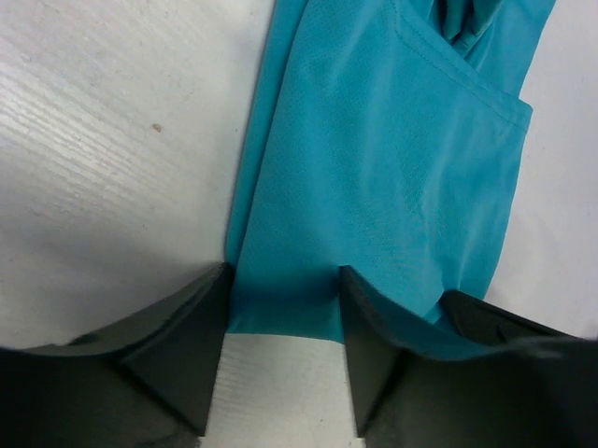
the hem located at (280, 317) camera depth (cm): 15.9
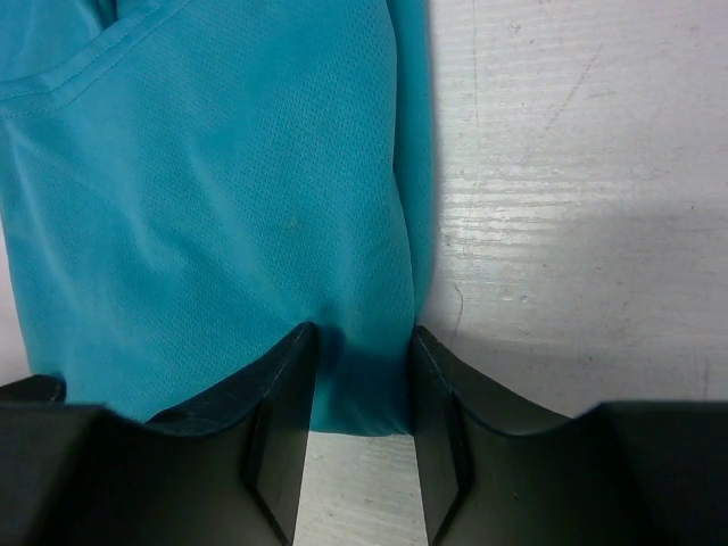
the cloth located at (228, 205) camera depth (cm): 16.2
